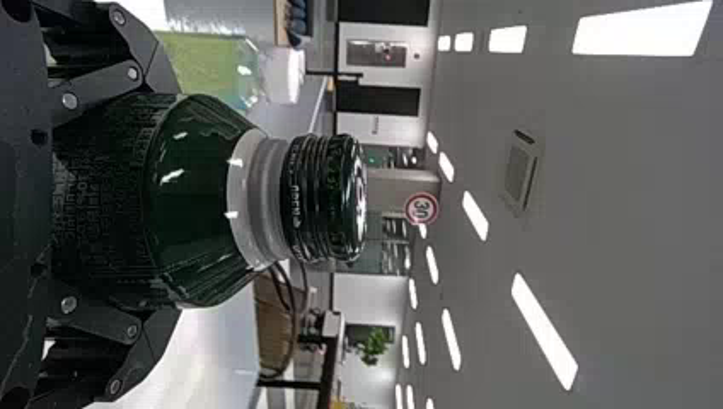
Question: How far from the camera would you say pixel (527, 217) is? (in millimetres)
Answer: About 3829 mm.

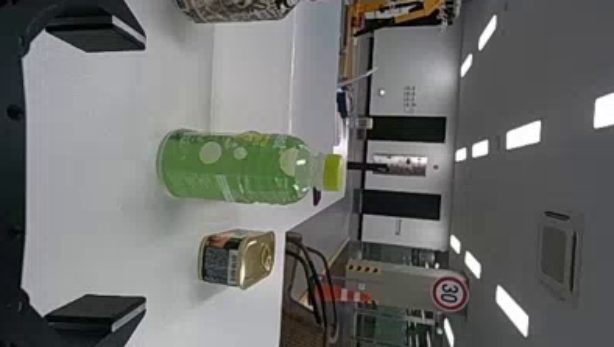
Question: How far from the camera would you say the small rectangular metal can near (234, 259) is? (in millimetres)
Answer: About 326 mm.

